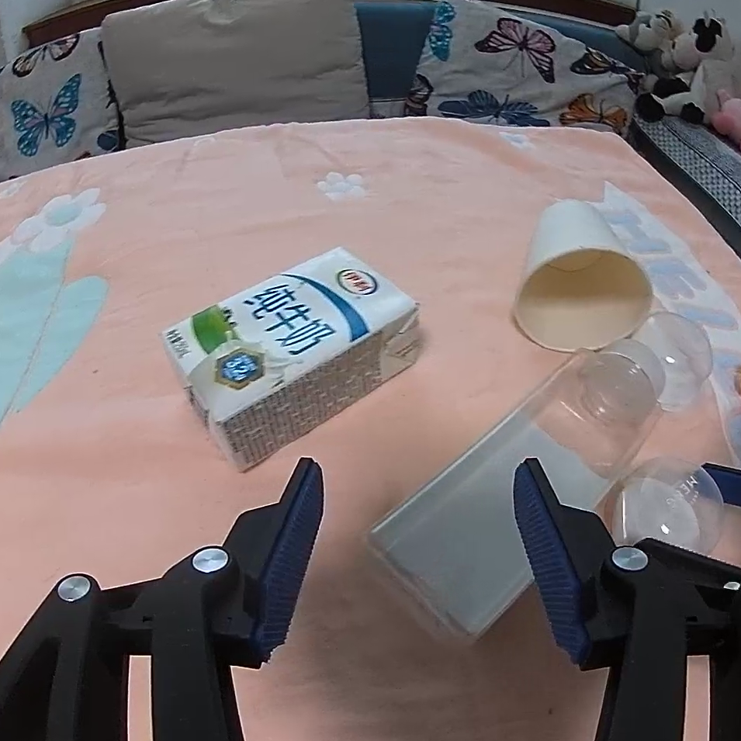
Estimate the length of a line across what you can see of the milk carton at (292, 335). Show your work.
Physical size ≈ 7.3 cm
Endpoints: (259, 282), (340, 412)
Apparent size = sqrt((340 - 259)^2 + (412 - 282)^2) = 153 px
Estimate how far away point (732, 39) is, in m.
0.927
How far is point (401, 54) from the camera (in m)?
1.008
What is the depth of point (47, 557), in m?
0.157
